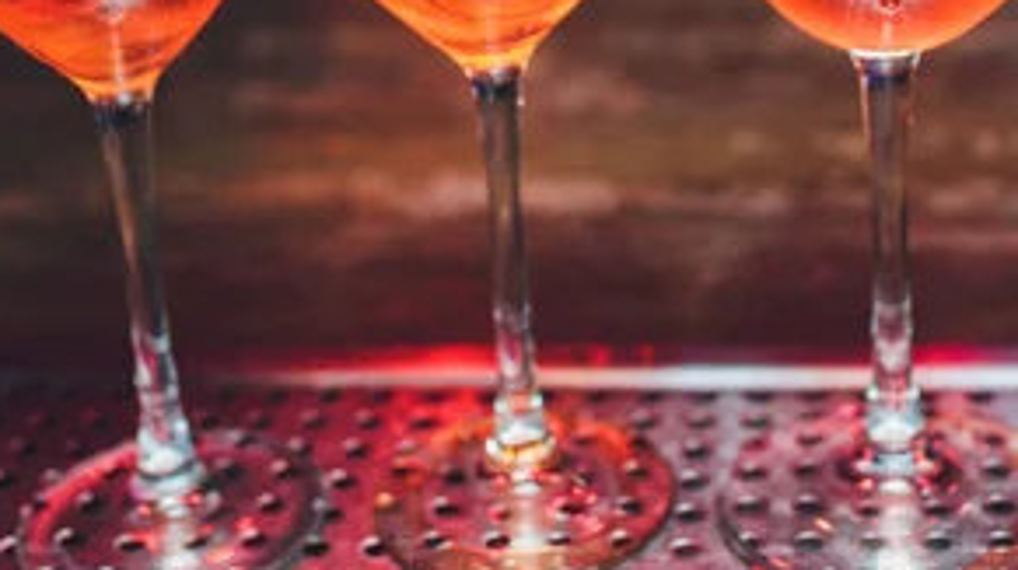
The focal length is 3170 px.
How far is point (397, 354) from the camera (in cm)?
70.9
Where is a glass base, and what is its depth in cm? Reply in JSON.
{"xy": [522, 505], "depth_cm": 66.1}
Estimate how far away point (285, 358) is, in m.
0.71
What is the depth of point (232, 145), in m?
0.82
